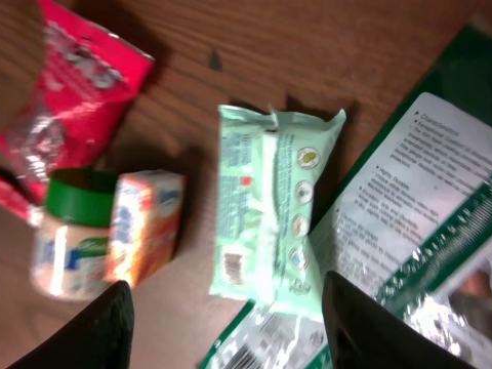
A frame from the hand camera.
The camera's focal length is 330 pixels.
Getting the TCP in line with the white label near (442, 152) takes 4.6 in right and 0.5 in up.
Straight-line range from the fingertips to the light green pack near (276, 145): 4.8 in.
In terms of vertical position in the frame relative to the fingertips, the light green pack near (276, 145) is further up.
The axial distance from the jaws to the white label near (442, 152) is 3.8 in.
